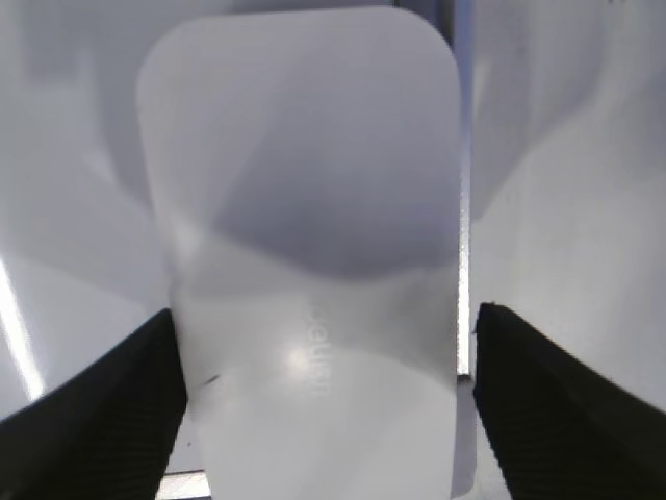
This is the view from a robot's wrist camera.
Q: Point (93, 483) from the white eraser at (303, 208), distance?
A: 56 mm
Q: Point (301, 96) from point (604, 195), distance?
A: 99 mm
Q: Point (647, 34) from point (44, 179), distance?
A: 158 mm
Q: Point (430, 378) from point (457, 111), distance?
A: 59 mm
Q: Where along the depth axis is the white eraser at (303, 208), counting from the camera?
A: 100 mm
